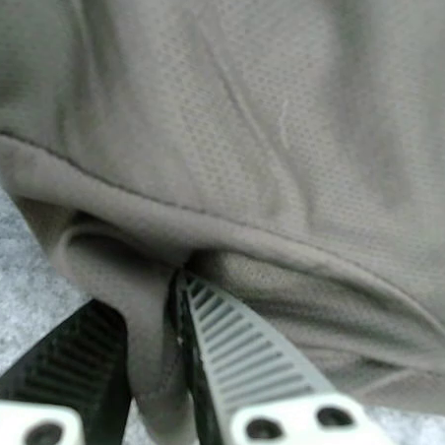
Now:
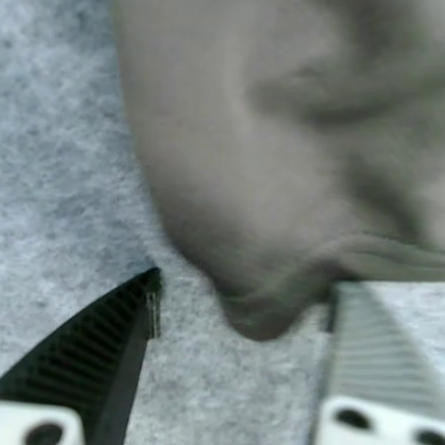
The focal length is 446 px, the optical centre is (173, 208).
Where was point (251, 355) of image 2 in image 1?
out of view
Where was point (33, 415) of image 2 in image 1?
on the gripper
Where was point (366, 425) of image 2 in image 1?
on the gripper
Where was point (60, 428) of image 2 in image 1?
on the gripper
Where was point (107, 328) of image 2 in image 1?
on the gripper
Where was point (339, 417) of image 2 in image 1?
on the gripper
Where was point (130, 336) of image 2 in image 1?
on the gripper
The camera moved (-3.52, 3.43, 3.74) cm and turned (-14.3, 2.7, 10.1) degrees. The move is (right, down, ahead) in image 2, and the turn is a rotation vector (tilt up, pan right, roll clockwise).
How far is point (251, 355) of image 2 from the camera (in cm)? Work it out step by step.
Match in image 1: out of view, so can't triangulate
Estimated depth ≈ 14.2 cm
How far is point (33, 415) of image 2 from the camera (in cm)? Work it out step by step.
Match in image 1: it moves with the camera, so can't triangulate
Estimated depth ≈ 7.2 cm
